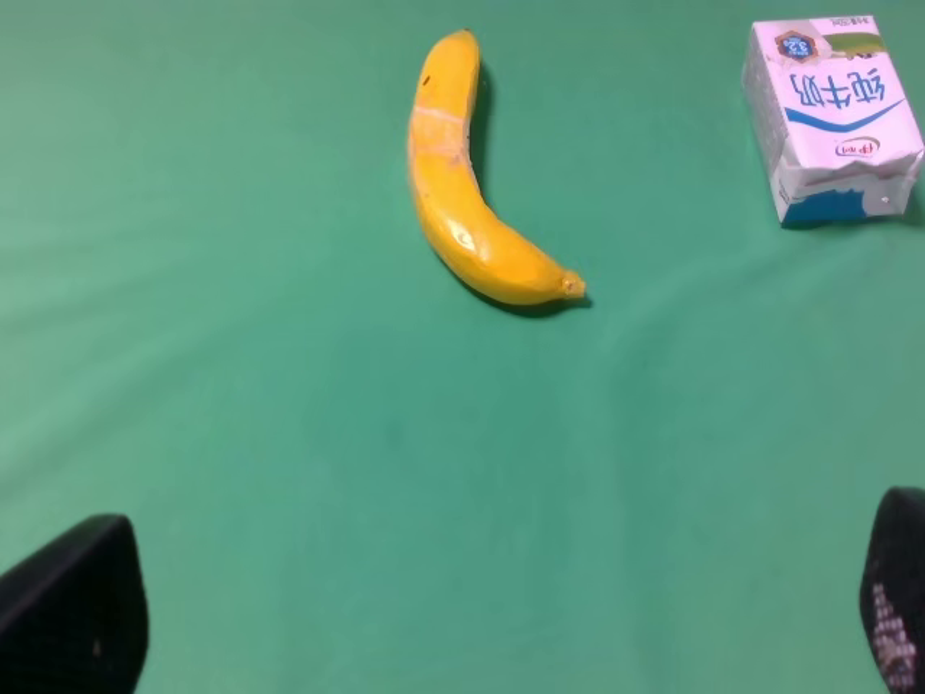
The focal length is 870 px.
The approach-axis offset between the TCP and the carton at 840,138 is 31.1 centimeters.
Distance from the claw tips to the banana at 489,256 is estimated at 27.5 centimeters.
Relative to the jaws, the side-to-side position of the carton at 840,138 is 16.9 centimeters to the right.
